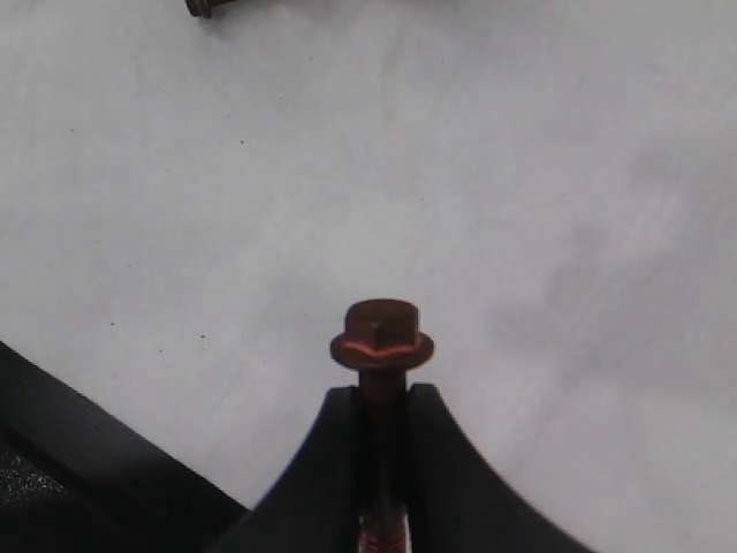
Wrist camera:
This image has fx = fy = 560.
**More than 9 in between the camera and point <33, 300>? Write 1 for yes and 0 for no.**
1

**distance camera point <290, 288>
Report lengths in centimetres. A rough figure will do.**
Its depth is about 31 cm.

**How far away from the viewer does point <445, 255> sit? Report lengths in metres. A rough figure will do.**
0.30 m or so.

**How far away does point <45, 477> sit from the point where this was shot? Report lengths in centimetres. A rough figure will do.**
31 cm or so.

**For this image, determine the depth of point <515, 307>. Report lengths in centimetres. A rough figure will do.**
Close to 30 cm.

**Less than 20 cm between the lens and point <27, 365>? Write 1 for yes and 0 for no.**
0

